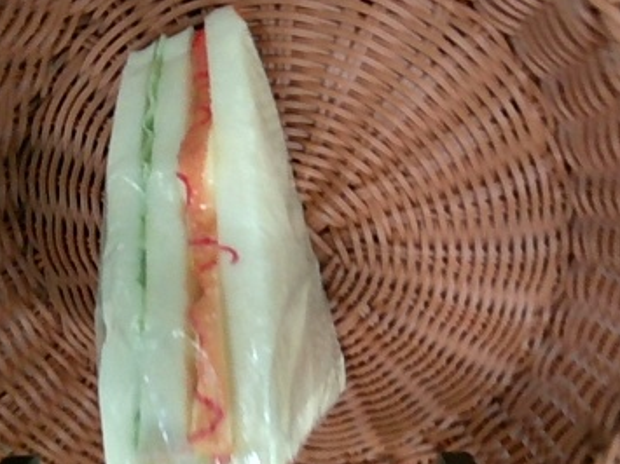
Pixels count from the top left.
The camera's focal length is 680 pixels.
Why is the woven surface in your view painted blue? It isn't blue; it's brown.
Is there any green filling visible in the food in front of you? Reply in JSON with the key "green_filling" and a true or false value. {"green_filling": true}
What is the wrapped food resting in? The wrapped sandwich is resting in a brown woven basket.
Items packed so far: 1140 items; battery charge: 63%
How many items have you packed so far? I have packed 1140 items so far.
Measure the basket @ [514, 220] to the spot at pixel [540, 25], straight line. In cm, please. 7 centimeters
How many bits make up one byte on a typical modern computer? Eight bits
